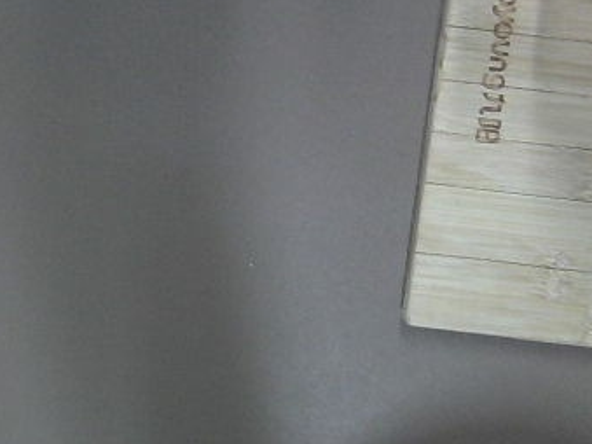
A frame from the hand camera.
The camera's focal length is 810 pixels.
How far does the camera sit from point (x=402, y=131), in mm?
~352 millimetres
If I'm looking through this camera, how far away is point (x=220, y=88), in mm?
~352 millimetres
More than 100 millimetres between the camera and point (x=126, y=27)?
yes
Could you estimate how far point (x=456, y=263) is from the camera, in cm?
~35.0 centimetres
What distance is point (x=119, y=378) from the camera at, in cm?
~37.8 centimetres
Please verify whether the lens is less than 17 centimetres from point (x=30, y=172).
no
